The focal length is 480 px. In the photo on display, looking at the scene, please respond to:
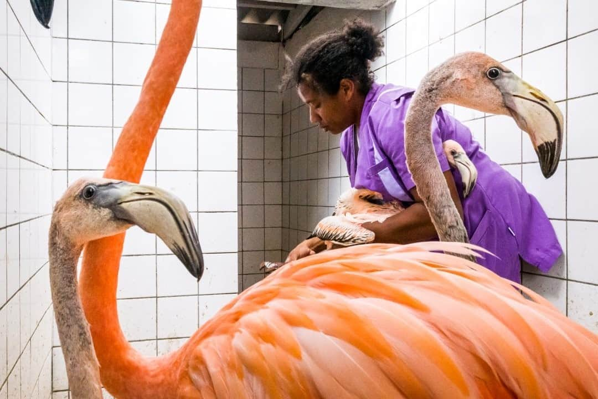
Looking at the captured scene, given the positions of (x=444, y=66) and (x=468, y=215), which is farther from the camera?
(x=468, y=215)

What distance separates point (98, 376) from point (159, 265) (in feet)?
4.36

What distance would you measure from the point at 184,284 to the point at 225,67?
97 centimetres

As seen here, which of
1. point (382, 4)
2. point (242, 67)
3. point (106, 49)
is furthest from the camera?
point (242, 67)

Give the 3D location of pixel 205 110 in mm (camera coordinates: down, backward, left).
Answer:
(-390, -2102, 409)

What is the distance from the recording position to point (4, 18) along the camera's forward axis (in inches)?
39.9

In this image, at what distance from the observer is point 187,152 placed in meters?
2.08

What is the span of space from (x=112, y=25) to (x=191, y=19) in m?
1.14

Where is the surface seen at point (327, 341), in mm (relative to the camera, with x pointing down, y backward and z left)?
(196, -660, -39)

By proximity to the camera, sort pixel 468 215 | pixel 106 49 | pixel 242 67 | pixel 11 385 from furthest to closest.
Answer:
pixel 242 67 > pixel 106 49 > pixel 468 215 > pixel 11 385

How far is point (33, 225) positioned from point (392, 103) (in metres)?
1.10

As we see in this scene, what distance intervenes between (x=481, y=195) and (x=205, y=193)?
1189 mm

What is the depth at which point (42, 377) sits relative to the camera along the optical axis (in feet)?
5.48

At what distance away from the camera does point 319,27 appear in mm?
3188

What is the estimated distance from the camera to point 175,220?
26.8 inches

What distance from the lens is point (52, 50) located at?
191 cm

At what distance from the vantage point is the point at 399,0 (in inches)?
90.0

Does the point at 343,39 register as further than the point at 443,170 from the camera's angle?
Yes

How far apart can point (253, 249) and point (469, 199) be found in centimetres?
310

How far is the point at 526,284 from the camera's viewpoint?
5.27 feet

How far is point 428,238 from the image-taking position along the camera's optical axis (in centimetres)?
134

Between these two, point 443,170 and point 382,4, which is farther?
point 382,4

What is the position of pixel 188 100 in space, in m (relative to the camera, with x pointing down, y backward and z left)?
(-0.43, -2.07, 0.48)
